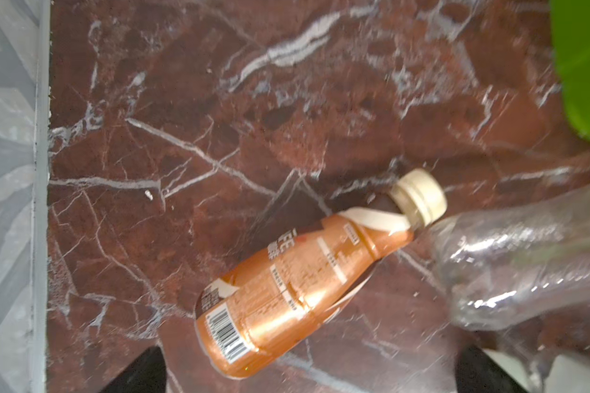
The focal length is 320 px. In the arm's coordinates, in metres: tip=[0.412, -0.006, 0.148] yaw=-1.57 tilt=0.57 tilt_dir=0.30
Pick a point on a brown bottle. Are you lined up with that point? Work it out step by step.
Brown bottle: pixel (302, 284)
Going straight down, the gripper lands at: (338, 291)
Gap right in the image ≈ -0.019 m
Gap up in the image ≈ 0.004 m
Image right, in the arm's axes = (cos(yaw), sin(yaw)) = (cos(-1.57), sin(-1.57)) = (0.001, -1.000)
Image up, in the arm's axes = (-sin(yaw), cos(yaw)) = (1.000, 0.001)
Move = gap right × image right + gap up × image up = -0.019 × (0.001, -1.000) + 0.004 × (1.000, 0.001) = (0.004, 0.019) m
New position = tip + move = (0.412, -0.006) + (0.004, 0.019) = (0.416, 0.013) m
Length of the move = √(0.004² + 0.019²) = 0.019 m
Lined up (within 0.02 m)? 0.019 < 0.02, so yes
